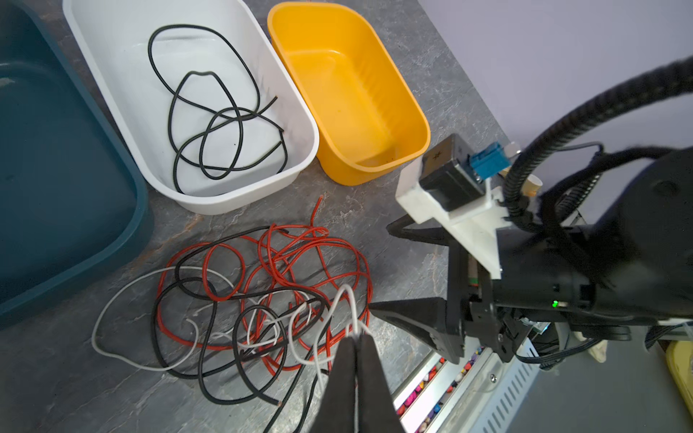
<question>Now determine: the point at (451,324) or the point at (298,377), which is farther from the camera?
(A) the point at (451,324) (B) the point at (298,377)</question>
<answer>(B)</answer>
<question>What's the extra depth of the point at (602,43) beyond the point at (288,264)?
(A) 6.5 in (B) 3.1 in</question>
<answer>(A)</answer>
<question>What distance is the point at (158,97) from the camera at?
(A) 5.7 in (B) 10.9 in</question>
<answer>(B)</answer>
